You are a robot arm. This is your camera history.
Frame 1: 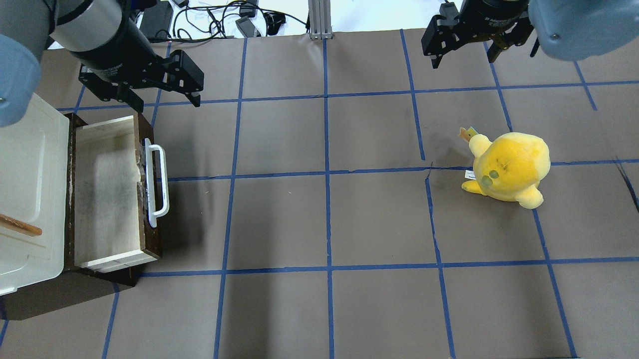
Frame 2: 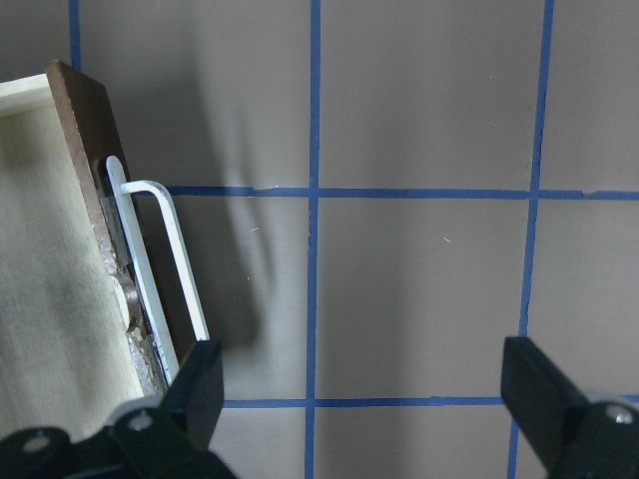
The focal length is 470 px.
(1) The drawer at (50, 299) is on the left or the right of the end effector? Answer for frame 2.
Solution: left
